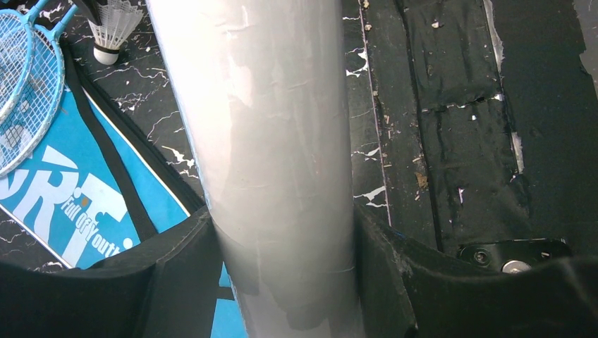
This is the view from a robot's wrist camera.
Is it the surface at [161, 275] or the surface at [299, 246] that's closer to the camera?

surface at [161, 275]

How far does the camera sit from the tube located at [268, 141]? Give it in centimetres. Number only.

8.9

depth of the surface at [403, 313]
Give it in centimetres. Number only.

7.7

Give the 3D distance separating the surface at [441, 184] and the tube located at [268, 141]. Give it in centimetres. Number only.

20.7

